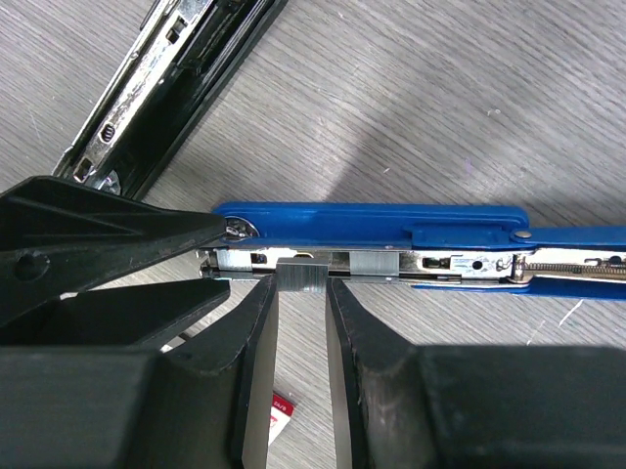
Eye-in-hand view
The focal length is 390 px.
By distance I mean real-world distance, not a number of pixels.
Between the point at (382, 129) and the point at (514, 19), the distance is 6.1 cm.
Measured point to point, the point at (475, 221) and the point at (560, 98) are 5.6 cm apart.
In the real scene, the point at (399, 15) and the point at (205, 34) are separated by 7.6 cm, point to point.
